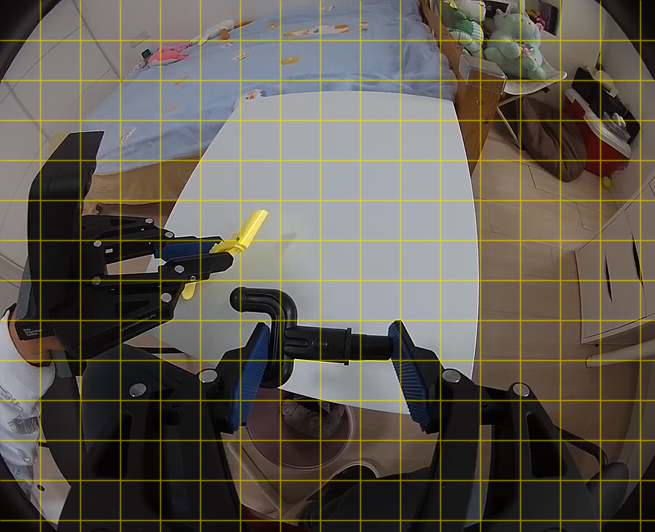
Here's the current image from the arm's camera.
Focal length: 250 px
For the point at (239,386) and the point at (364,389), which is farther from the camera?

The point at (364,389) is the more distant one.

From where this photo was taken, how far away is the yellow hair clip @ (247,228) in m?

About 0.191 meters from the camera.

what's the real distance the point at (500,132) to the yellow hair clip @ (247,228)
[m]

The distance is about 1.242 meters.

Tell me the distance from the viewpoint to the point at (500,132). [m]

I'd estimate 0.848 meters.

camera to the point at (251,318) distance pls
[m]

Looks like 0.203 meters.

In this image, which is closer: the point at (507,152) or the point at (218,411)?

The closer one is the point at (218,411).

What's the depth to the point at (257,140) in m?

The camera is 0.294 meters from the point at (257,140).

